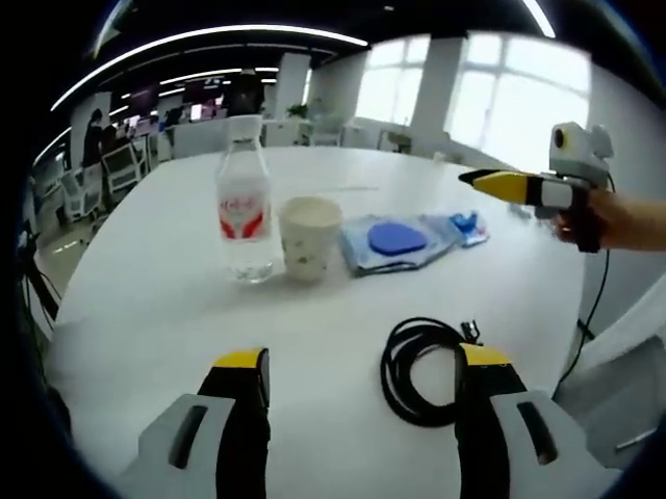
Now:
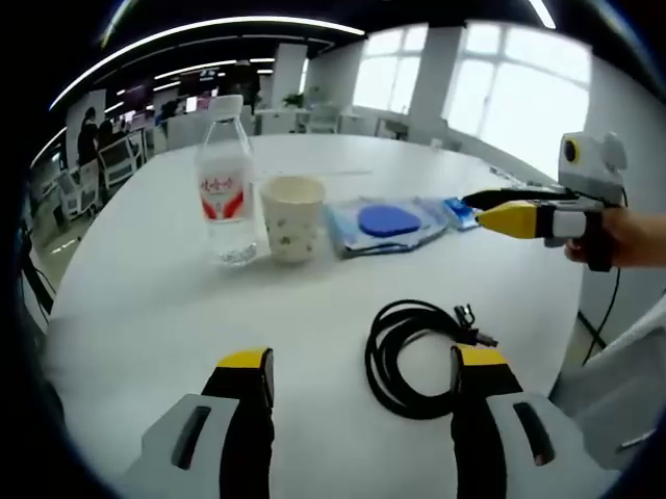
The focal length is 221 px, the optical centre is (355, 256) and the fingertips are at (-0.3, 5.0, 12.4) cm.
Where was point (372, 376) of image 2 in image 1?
[387, 387]
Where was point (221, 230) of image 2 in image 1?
[238, 248]
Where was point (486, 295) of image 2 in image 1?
[490, 311]
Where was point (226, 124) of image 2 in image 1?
[244, 144]
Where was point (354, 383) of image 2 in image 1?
[368, 394]
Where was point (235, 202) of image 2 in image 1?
[254, 222]
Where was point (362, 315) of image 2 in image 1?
[376, 331]
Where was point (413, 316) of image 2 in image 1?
[424, 332]
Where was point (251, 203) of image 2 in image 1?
[269, 223]
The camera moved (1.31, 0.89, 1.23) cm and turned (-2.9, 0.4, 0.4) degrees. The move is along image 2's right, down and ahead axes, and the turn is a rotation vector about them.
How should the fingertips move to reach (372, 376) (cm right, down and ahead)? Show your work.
In image 1: (387, 387)
Lens distortion: too large to triangulate
Depth ≈ 15.1 cm
Right of the camera ≈ 1.3 cm
Down from the camera ≈ 9.1 cm
From the fingertips = (right, down, depth) − fingertips = (1.3, 9.1, 15.1) − (-0.3, 5.0, 12.4) = (1.6, 4.1, 2.7) cm
Is that point where the fingertips would close? no
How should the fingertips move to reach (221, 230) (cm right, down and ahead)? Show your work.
In image 1: (238, 248)
Lens distortion: too large to triangulate
Depth ≈ 18.6 cm
Right of the camera ≈ -13.1 cm
Down from the camera ≈ -2.6 cm
From the fingertips = (right, down, depth) − fingertips = (-13.1, -2.6, 18.6) − (-0.3, 5.0, 12.4) = (-12.8, -7.6, 6.2) cm
Is that point where the fingertips would close? no
